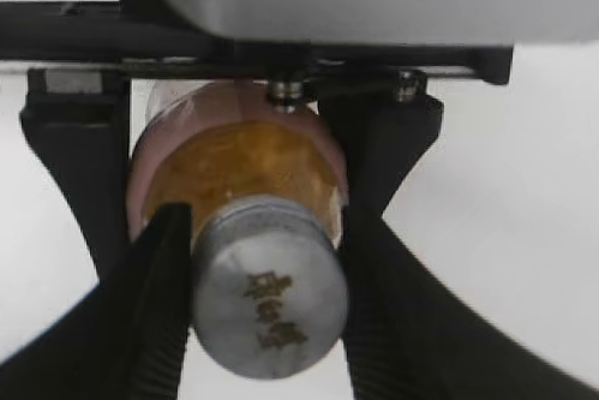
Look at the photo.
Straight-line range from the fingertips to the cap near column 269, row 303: 2.3 centimetres.
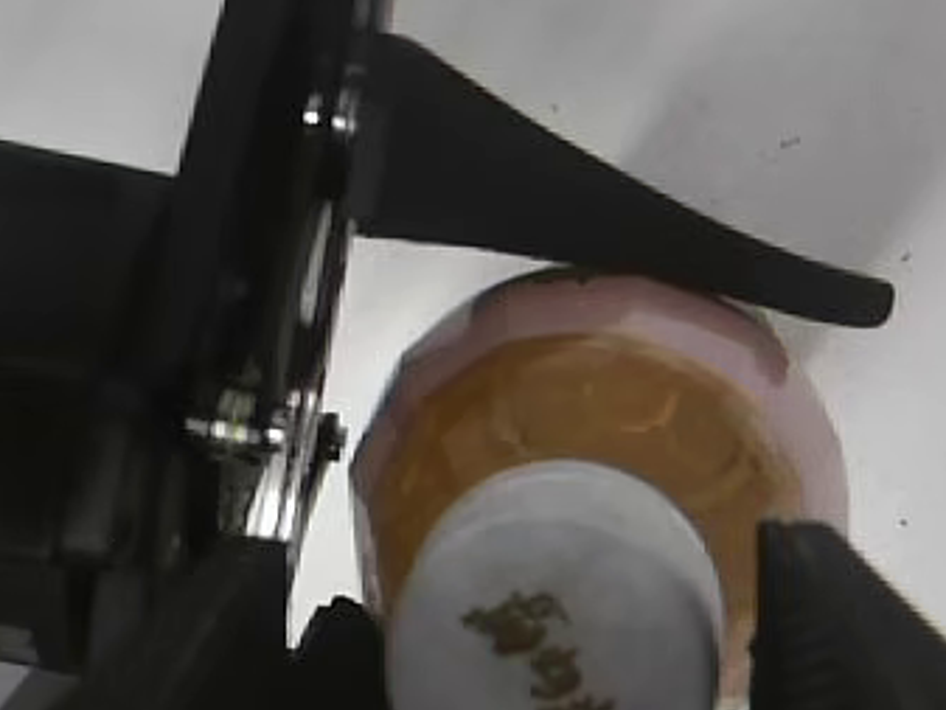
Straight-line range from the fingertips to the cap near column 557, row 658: 1.6 centimetres.
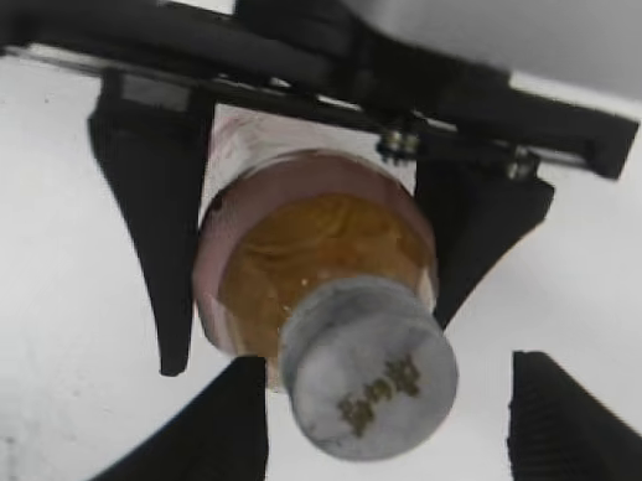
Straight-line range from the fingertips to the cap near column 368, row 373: 3.1 centimetres.
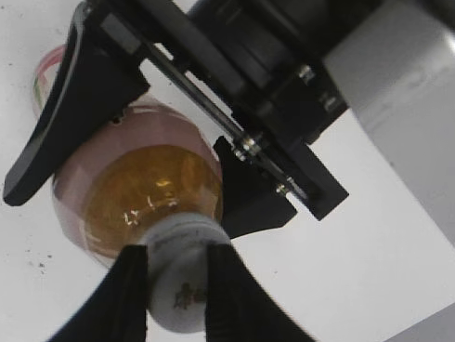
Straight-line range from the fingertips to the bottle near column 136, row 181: 3.1 centimetres.
